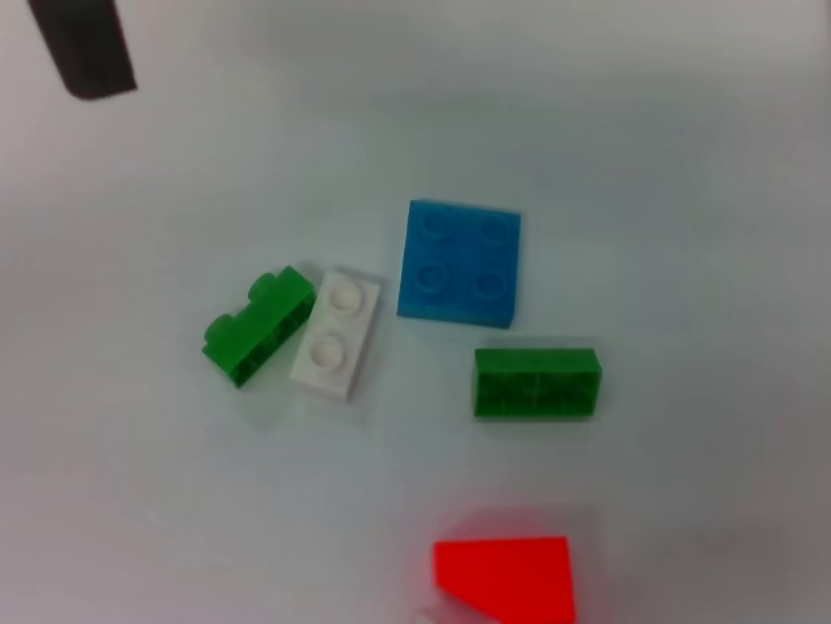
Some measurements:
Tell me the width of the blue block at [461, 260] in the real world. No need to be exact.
Roughly 3 cm.
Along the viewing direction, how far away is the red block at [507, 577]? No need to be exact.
I'd say 18 cm.
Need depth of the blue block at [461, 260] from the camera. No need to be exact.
Close to 21 cm.
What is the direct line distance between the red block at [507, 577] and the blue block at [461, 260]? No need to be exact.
That's roughly 8 cm.
